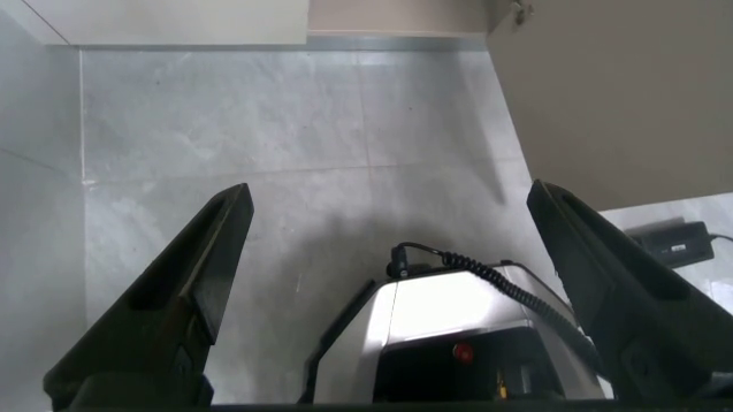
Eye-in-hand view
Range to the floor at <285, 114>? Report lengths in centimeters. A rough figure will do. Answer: 78 centimeters
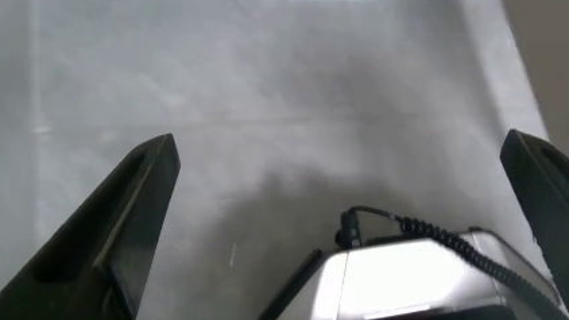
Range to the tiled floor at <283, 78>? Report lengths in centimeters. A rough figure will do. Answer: 80 centimeters
